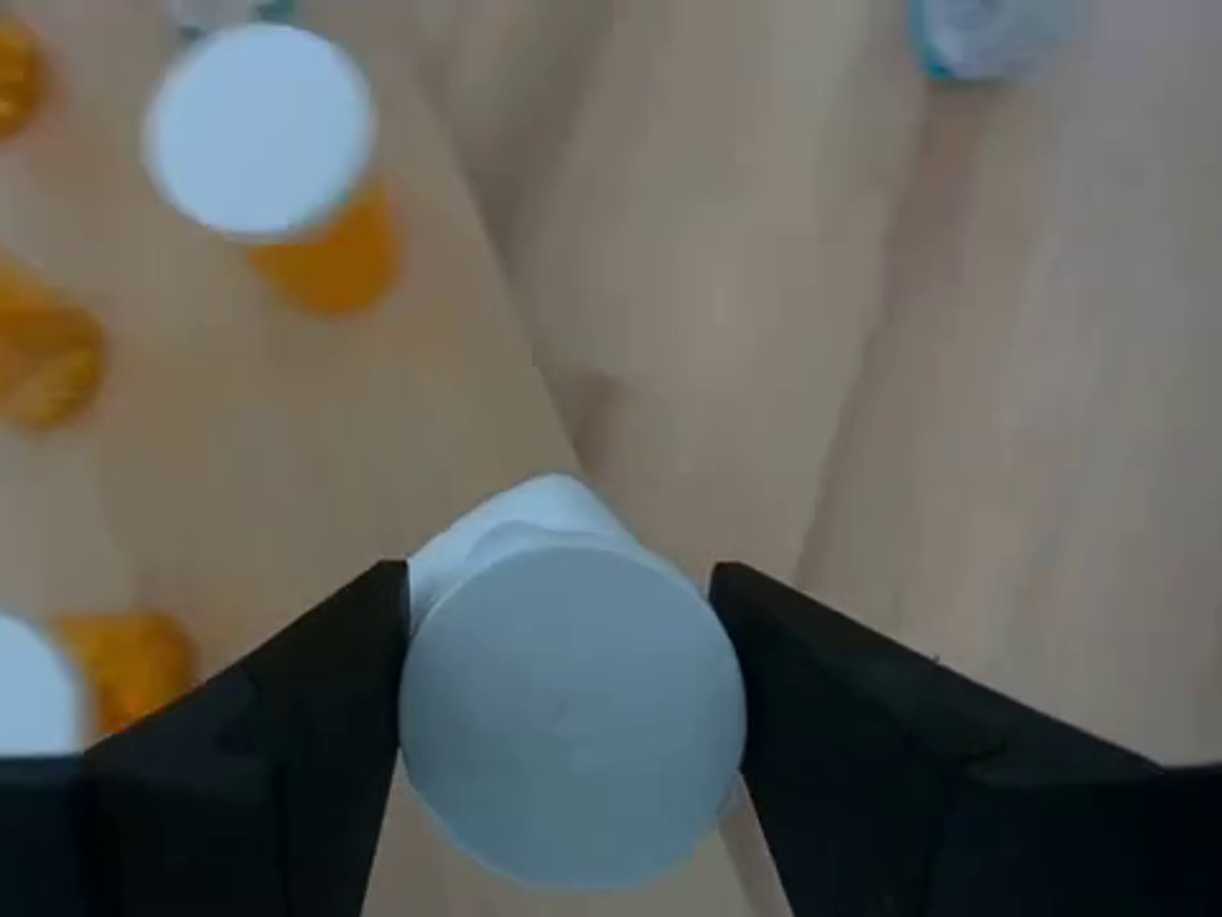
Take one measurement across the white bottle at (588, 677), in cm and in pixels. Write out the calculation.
Physical size ≈ 3.6 cm
Edges: (422, 796), (702, 597)
Size in the image = √((702 - 422)² + (796 - 597)²) = 344 px
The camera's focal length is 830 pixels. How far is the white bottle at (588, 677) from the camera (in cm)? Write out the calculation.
Depth = focal length · physical size / size in the image = 830 · 3.6 / 344 = 8.7 cm
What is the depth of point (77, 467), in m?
0.226
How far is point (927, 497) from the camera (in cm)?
26.0
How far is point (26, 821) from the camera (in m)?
0.033
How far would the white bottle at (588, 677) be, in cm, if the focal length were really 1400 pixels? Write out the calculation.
Depth = focal length · physical size / size in the image = 1400 · 3.6 / 344 = 14.7 cm
